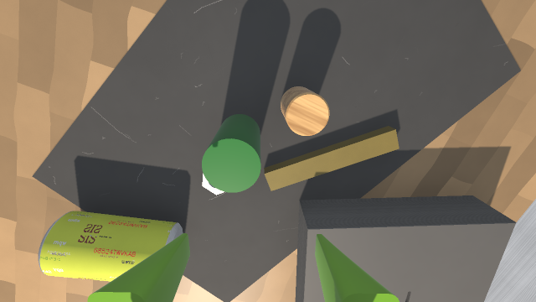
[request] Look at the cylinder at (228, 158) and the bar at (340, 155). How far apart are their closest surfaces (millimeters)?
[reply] 27 mm
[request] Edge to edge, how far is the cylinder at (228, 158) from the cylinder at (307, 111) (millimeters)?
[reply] 29 mm
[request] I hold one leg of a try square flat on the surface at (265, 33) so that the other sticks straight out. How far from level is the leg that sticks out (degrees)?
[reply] 90°
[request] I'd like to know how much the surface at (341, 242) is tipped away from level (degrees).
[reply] 0°
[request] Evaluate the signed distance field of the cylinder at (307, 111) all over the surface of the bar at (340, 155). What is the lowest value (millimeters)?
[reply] 38 mm
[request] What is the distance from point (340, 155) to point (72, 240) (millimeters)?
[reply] 283 mm
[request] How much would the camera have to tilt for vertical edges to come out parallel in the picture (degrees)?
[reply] 70°
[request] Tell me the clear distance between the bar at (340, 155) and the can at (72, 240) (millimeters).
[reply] 113 mm
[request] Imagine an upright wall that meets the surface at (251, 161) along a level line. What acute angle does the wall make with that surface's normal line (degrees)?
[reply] 0°
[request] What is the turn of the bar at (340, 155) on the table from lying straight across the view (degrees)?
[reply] 20°
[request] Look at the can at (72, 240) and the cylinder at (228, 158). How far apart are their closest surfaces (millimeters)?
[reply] 101 mm
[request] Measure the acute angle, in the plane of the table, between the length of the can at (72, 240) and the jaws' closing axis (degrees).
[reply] 10°
